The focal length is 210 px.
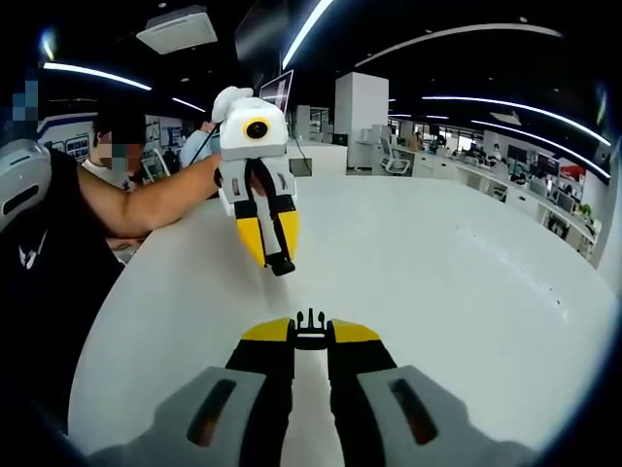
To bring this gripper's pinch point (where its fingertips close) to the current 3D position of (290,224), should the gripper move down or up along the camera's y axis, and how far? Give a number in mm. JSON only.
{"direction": "up", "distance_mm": 65}

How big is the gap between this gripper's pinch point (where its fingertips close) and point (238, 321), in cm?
8.3

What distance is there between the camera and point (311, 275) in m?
0.221

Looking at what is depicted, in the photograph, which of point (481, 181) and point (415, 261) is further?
point (481, 181)

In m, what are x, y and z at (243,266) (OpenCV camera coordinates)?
(-0.079, 0.038, 0.234)

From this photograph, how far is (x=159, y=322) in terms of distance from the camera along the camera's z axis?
14.4cm

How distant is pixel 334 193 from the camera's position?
50.2 centimetres

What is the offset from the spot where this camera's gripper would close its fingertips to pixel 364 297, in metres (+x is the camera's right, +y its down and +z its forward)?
(0.042, 0.007, 0.063)

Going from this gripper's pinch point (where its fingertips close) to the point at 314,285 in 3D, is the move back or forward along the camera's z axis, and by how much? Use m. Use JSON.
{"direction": "forward", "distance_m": 0.079}

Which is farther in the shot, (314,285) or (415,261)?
(415,261)

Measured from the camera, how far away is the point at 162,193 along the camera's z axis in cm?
29.6

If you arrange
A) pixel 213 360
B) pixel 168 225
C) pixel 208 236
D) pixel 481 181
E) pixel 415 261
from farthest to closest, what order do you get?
pixel 481 181, pixel 168 225, pixel 208 236, pixel 415 261, pixel 213 360

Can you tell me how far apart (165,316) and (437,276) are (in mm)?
301

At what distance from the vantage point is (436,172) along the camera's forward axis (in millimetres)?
2311

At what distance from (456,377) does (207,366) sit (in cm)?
19.0

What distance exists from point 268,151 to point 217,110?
80 mm

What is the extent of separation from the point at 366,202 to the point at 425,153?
3.186 metres

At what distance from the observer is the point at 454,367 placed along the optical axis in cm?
10.7

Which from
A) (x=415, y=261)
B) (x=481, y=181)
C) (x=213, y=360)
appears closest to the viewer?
(x=213, y=360)

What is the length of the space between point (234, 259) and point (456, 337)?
0.260 metres

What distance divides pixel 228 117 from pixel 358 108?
4.932 metres

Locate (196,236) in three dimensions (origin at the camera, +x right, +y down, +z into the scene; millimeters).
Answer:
(-182, 5, 297)

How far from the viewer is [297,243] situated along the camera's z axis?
28.2 centimetres

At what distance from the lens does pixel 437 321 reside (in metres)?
0.153

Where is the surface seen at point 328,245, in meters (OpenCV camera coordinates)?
(0.024, 0.016, 0.278)

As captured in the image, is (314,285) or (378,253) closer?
(314,285)

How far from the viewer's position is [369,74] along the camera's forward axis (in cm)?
377.3
